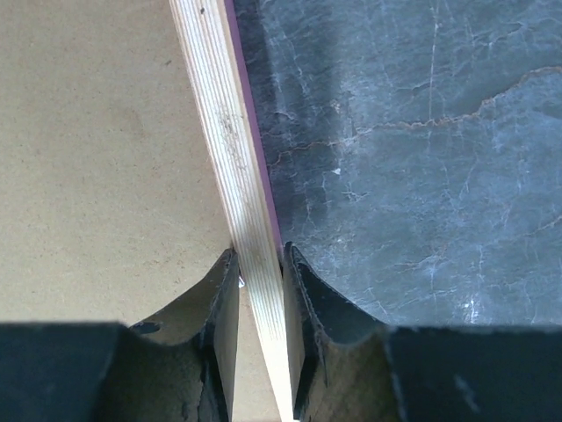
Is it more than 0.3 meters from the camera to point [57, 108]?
No

